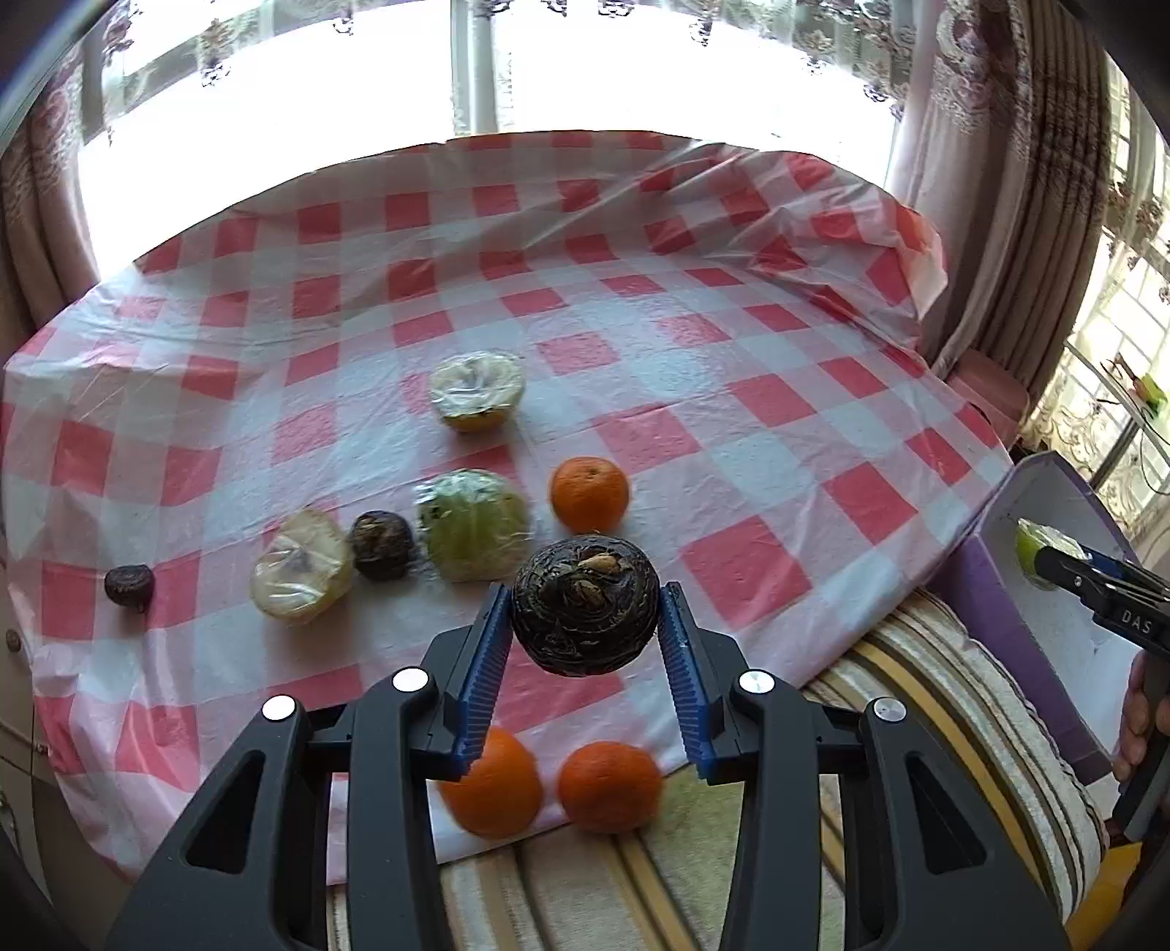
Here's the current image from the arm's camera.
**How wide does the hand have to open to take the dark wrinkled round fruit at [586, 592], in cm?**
about 4 centimetres

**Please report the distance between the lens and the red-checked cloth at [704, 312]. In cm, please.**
about 42 centimetres

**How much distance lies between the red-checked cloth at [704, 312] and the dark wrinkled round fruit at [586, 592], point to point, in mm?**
about 388 millimetres

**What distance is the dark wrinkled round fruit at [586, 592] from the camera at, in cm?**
about 11 centimetres

